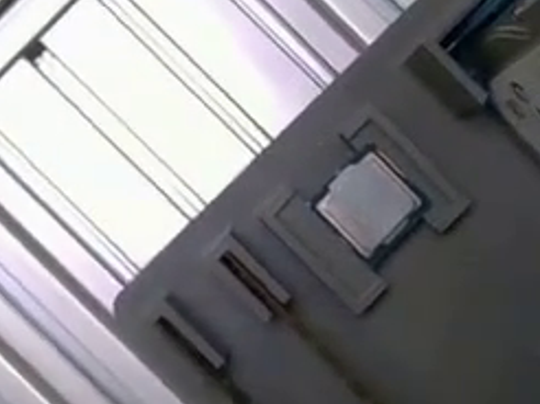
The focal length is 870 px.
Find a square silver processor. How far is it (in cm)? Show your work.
Location: (367, 203)
Endpoints: (339, 174), (398, 233)
Span in the image = √((398 − 339)² + (233 − 174)²) = 83 px
Physical span ≈ 3.3 cm
Distance from the camera = focal length × physical span / span in the image = 870 × 3.3 / 83 = 34.6 cm
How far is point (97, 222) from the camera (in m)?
0.365
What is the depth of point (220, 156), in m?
0.365
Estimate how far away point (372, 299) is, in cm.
35.0
